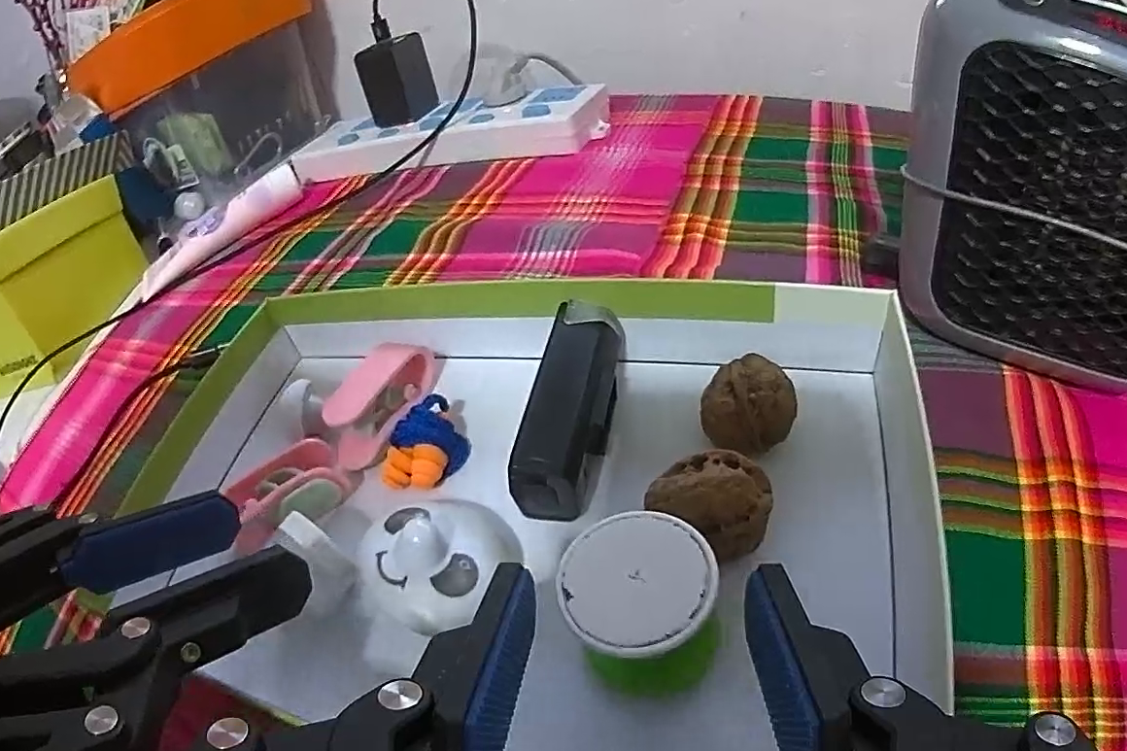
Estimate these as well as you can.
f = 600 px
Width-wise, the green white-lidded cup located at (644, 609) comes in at 3.1 cm.
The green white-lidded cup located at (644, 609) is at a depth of 11.5 cm.
